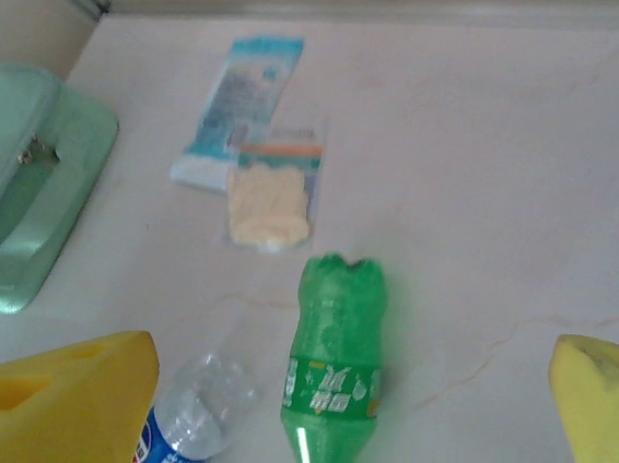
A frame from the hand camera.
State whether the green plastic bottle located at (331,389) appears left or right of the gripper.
left
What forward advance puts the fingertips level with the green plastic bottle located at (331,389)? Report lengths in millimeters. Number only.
105
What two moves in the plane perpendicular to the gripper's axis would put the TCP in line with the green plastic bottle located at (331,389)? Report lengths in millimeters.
left: 12, down: 138
